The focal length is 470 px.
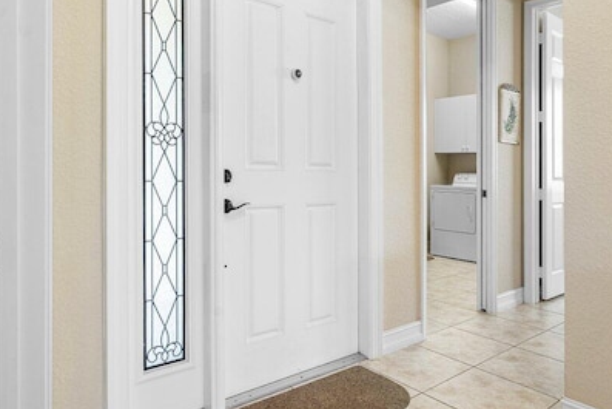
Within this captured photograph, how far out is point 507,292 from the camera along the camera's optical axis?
11.5 feet

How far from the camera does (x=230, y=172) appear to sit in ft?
6.93

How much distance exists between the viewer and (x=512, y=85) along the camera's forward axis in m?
3.42

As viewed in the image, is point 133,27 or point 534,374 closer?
point 133,27

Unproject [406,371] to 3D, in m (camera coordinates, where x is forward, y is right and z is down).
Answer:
(2.47, 0.53, 0.86)

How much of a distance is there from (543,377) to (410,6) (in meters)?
2.16

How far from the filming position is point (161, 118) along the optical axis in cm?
191

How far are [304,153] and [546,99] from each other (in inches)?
91.3

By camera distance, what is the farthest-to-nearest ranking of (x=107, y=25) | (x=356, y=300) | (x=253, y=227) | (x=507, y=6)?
(x=507, y=6) → (x=356, y=300) → (x=253, y=227) → (x=107, y=25)

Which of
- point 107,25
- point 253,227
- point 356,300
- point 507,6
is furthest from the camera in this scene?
point 507,6

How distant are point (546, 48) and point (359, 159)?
210cm

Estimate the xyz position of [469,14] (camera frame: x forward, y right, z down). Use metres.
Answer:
(5.26, 1.93, -2.24)

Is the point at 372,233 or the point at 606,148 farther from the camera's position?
the point at 372,233

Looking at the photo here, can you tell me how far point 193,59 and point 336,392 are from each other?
1637mm

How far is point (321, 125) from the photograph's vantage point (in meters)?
2.43

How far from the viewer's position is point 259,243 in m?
2.25

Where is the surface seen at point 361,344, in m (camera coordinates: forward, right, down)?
(2.67, 0.32, 0.78)

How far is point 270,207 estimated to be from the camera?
2272 millimetres

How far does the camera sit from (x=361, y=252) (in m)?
2.62

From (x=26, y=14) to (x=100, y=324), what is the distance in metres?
1.18

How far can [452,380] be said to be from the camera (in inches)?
92.5

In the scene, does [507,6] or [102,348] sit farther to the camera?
[507,6]

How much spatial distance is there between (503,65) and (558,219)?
4.47 feet
